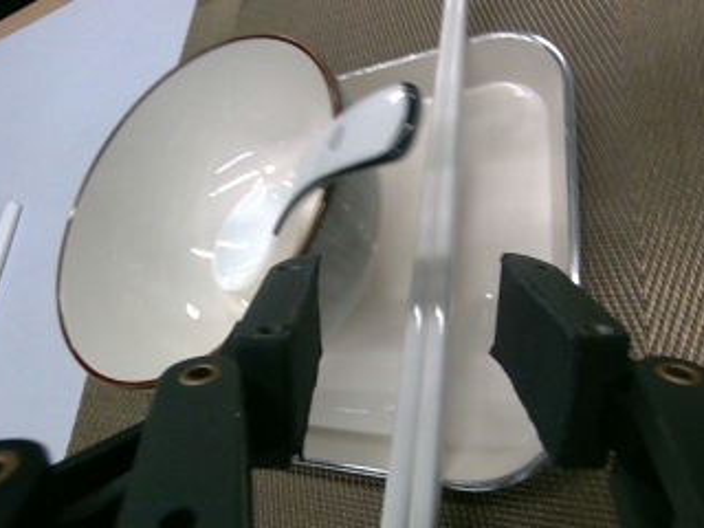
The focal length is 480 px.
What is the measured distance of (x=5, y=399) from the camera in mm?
284

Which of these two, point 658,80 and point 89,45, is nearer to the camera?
point 658,80

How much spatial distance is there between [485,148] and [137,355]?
0.139 m

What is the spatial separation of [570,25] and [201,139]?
14.7 cm

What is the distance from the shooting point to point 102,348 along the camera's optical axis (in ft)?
0.491

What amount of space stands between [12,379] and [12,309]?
0.051 meters

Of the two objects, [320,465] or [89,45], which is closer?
[320,465]

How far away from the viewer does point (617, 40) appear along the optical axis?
16.6cm

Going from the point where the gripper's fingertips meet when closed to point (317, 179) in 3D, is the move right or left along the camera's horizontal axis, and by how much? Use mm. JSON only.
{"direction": "left", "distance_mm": 21}

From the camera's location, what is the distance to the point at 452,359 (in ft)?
0.506

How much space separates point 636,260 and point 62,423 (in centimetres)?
27.1

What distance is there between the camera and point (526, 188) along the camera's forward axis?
0.530 ft

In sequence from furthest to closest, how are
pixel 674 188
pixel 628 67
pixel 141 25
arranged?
pixel 141 25
pixel 628 67
pixel 674 188

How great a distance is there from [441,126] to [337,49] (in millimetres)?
103

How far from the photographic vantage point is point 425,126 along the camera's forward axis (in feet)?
0.626

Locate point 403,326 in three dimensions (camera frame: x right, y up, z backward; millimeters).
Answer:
(18, -22, -167)

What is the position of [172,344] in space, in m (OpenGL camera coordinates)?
(-0.062, -0.028, -0.168)

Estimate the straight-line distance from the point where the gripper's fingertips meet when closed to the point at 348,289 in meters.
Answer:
0.028

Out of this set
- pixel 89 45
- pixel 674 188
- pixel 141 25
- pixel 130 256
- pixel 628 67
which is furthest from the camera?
pixel 89 45

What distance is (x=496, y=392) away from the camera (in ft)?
0.472

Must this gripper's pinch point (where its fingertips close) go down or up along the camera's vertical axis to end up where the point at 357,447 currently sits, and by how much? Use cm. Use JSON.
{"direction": "down", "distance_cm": 5.4}

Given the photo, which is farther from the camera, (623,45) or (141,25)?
(141,25)

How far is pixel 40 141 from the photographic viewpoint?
1.249ft

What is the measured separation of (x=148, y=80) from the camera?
32.8 centimetres

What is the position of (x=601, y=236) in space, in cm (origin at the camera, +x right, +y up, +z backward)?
(7.9, 0.9, -14.7)

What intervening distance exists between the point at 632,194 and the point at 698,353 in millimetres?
51

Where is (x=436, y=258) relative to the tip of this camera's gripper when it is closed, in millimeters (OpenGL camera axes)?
(13, 8, -37)
